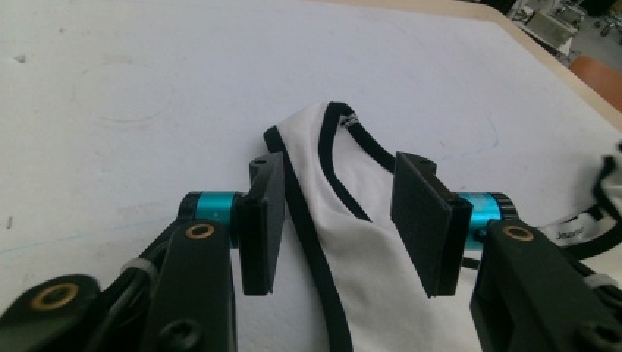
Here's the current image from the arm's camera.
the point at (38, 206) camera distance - 13.1cm
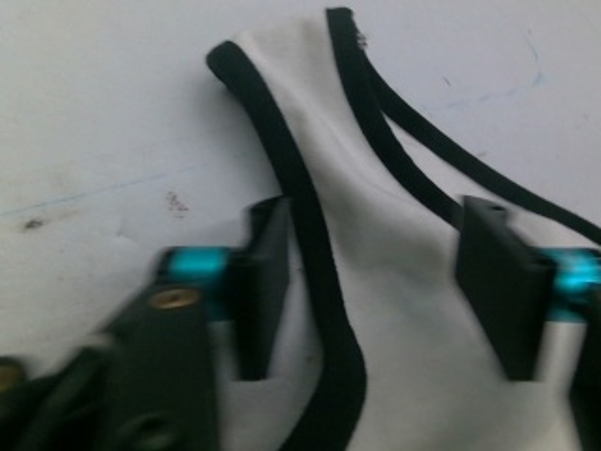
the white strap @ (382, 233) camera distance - 11.1cm
